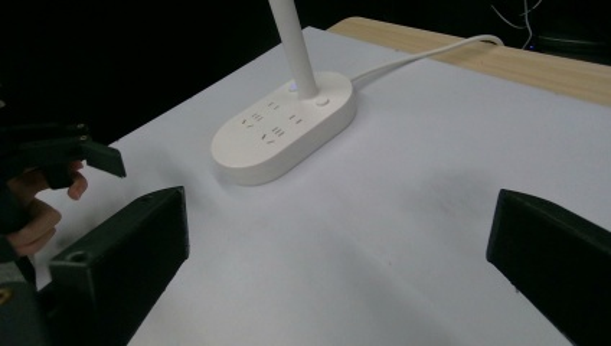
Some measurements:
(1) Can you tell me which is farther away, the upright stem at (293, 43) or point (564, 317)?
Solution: the upright stem at (293, 43)
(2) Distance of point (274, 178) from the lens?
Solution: 32.3 cm
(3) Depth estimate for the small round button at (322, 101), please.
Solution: 34.3 cm
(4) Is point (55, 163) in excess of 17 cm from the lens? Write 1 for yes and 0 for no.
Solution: 1
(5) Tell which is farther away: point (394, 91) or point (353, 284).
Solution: point (394, 91)
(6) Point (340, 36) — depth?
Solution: 51.1 cm
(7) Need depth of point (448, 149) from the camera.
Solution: 29.1 cm
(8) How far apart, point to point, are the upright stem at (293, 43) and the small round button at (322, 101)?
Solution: 6.7 cm
